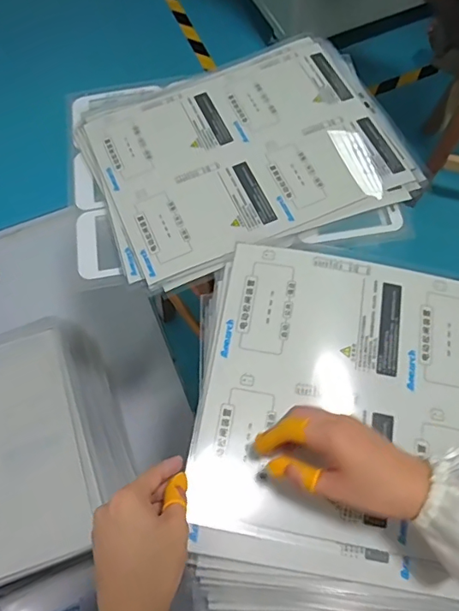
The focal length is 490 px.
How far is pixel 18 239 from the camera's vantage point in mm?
1336

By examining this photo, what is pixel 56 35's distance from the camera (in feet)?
5.905

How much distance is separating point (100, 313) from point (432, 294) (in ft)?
3.087

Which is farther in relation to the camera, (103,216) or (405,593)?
(103,216)

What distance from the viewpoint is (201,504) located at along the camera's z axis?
0.439 meters

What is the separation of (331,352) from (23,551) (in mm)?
582

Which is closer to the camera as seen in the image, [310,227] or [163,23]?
[310,227]

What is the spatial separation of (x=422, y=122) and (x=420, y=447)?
135.8cm

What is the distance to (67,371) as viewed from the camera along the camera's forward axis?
882mm

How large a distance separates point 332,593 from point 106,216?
489 mm

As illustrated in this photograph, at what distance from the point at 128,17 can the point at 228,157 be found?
4.714 feet

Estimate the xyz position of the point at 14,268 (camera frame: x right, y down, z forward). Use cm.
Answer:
(-58.5, -10.1, 133.2)

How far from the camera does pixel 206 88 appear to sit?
2.313 feet

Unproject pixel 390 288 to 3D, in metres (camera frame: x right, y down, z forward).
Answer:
(0.170, -0.018, 0.516)

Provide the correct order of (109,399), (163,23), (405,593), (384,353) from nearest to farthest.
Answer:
(405,593) < (384,353) < (109,399) < (163,23)

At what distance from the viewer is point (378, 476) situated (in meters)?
0.368

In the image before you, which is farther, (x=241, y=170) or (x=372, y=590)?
(x=241, y=170)

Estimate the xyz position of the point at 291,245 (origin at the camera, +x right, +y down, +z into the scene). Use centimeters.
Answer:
(7.7, -7.5, 60.9)

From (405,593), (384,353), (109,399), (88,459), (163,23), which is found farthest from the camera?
(163,23)

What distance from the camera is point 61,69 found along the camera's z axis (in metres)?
1.727

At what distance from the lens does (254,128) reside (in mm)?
674

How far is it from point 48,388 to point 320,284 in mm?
521

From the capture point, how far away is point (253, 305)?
511 millimetres
